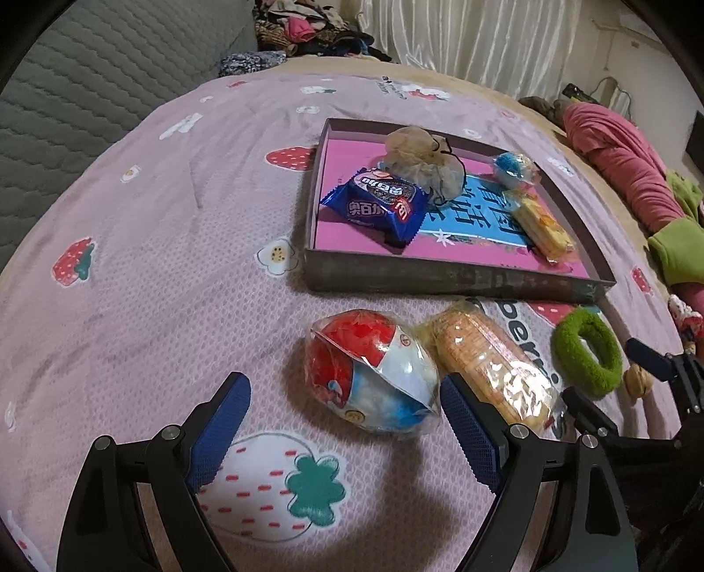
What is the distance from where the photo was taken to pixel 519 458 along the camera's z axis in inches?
2.24

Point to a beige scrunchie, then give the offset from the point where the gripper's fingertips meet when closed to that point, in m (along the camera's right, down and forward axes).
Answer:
(423, 159), offset (0.072, -0.171, 0.098)

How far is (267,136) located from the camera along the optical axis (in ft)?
0.955

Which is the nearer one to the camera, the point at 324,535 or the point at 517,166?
the point at 324,535

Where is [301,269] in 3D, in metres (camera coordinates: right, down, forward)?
(-0.032, -0.022, 0.184)

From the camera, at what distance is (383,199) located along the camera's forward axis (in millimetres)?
195

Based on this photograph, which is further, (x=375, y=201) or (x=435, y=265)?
(x=375, y=201)

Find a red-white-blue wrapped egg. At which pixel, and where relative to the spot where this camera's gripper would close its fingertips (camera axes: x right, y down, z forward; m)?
(374, 383), offset (0.010, -0.004, -0.031)

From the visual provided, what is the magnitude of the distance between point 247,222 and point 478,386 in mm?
198

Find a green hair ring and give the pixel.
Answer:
[585, 352]

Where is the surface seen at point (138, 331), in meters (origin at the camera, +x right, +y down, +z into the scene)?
(-0.134, 0.019, 0.136)

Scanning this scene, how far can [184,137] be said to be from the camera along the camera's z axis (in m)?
0.289

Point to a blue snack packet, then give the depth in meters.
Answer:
[379, 205], 0.191 meters

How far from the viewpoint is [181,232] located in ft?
0.618

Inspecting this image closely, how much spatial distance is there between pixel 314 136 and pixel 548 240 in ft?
0.958

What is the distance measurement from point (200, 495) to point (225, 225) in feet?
0.619

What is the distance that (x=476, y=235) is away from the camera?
219 mm

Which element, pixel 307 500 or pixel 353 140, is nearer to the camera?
pixel 307 500

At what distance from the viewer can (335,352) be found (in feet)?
0.346

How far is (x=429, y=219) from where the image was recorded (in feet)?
0.738

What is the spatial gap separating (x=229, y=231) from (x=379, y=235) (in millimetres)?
118

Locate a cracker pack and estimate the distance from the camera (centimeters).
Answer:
[493,365], 12.7 centimeters

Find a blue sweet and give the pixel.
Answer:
(513,167)
